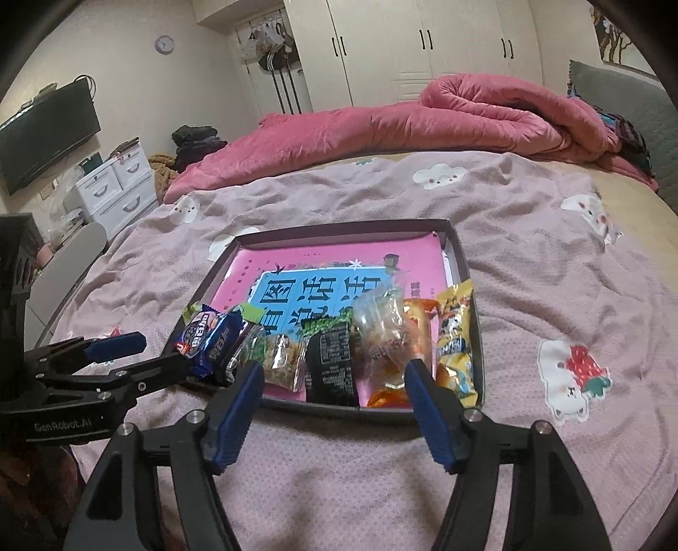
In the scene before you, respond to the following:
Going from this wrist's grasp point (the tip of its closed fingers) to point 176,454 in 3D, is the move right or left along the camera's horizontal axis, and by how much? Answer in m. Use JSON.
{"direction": "left", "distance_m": 0.048}

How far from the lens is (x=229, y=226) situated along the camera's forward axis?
0.42 meters

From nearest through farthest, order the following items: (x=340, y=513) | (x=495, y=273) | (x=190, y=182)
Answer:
(x=340, y=513) < (x=495, y=273) < (x=190, y=182)

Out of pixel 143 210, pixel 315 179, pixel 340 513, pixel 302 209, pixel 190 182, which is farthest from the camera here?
pixel 143 210

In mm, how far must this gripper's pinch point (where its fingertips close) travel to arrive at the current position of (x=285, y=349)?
86

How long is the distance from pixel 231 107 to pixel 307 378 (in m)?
3.33

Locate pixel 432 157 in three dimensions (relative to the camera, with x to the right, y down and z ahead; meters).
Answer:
(0.184, -0.266, 0.423)

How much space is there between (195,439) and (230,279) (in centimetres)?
29.7

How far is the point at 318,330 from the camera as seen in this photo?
0.637ft

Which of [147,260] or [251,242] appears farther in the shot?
[147,260]

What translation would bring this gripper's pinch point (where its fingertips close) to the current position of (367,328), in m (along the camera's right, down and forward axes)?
(0.020, -0.015, 0.046)

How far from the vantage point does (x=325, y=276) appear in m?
0.30

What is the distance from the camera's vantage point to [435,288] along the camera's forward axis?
0.25m

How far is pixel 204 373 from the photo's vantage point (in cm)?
18.9

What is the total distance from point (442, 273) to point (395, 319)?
12.5cm

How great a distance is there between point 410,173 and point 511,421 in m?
0.41

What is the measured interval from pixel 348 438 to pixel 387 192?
35.6 centimetres

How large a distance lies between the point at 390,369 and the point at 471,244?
0.653 ft

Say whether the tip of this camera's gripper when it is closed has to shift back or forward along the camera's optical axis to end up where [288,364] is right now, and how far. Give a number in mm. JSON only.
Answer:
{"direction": "forward", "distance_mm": 68}

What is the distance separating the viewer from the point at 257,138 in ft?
2.59

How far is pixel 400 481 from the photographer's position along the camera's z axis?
142mm

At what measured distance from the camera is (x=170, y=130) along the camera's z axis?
158.3 centimetres

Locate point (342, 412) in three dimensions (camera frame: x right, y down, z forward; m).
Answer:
(0.004, 0.080, 0.168)

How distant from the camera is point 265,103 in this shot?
256.7 cm

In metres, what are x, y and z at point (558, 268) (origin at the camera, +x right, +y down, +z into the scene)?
(0.253, -0.032, 0.214)

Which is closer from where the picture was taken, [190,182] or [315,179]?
[315,179]

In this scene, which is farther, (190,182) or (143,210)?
(143,210)
